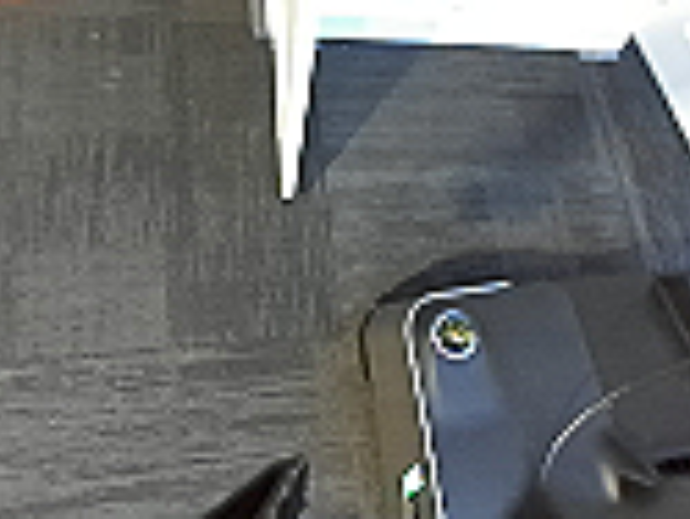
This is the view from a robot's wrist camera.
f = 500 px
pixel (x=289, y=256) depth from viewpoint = 86 cm
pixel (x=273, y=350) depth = 80 cm
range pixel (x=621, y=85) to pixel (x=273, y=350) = 99 cm
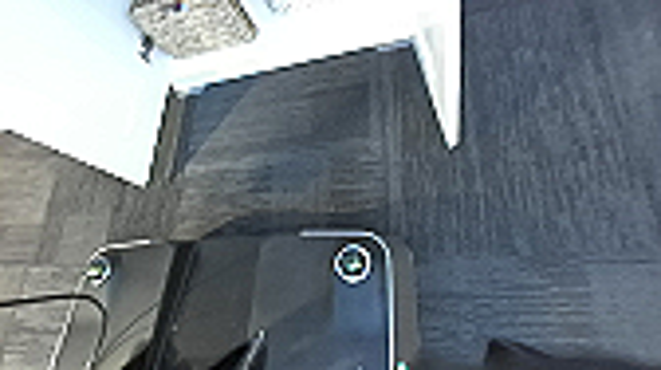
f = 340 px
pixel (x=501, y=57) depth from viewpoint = 88 cm
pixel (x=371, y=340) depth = 49 cm
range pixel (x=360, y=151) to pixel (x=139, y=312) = 62 cm
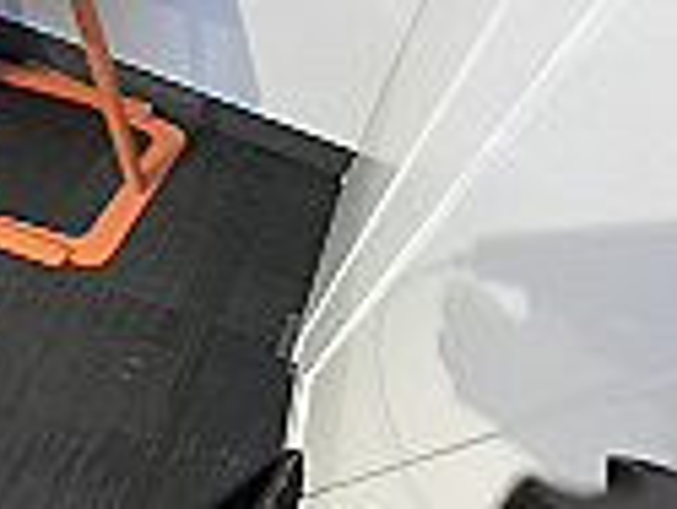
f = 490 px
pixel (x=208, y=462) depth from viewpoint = 89 cm
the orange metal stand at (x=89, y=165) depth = 113 cm
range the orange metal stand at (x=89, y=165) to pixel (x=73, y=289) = 32 cm
